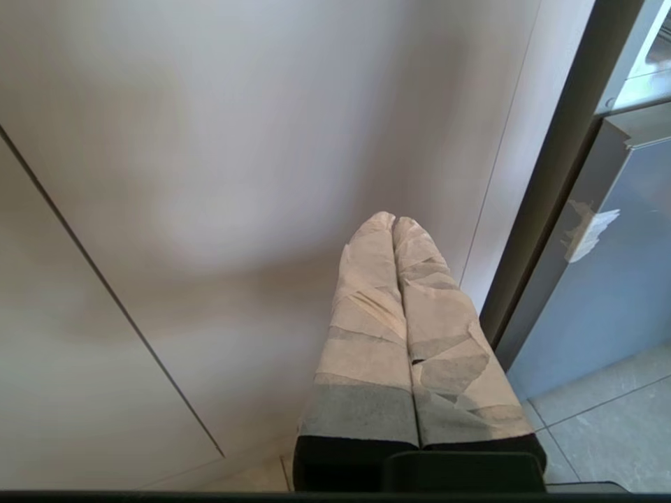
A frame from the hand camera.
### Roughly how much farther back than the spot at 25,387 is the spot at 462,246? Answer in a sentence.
Compared with the spot at 25,387, the spot at 462,246 is farther from the lens by 11.5 cm.

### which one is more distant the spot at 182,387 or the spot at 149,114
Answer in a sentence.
In this photo, of the spot at 182,387 and the spot at 149,114, the more distant one is the spot at 182,387.

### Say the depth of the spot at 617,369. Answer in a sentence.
The spot at 617,369 appears at a camera distance of 115.7 cm.

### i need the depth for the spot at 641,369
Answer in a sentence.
The camera's distance to the spot at 641,369 comes out to 115.4 cm.

